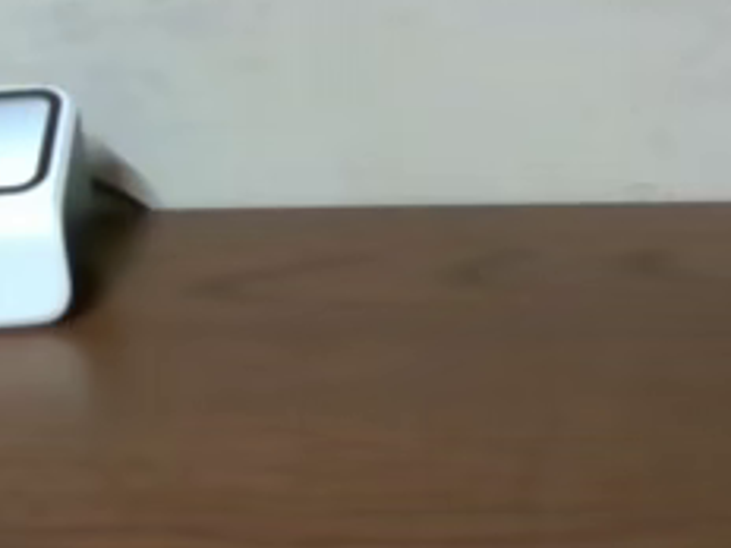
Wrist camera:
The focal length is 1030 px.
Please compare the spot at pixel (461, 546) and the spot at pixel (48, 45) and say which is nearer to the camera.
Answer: The spot at pixel (461, 546)
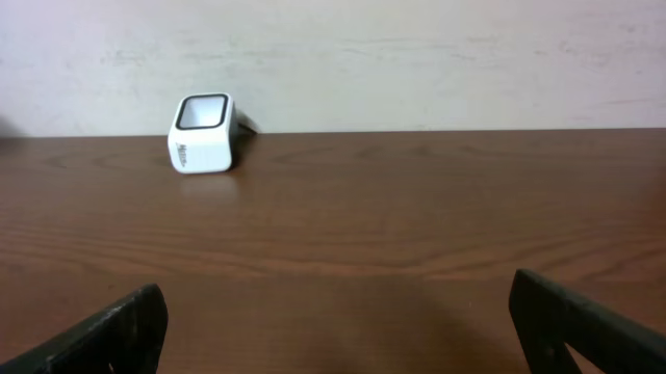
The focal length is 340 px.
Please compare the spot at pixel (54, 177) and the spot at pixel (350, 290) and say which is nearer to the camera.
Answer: The spot at pixel (350, 290)
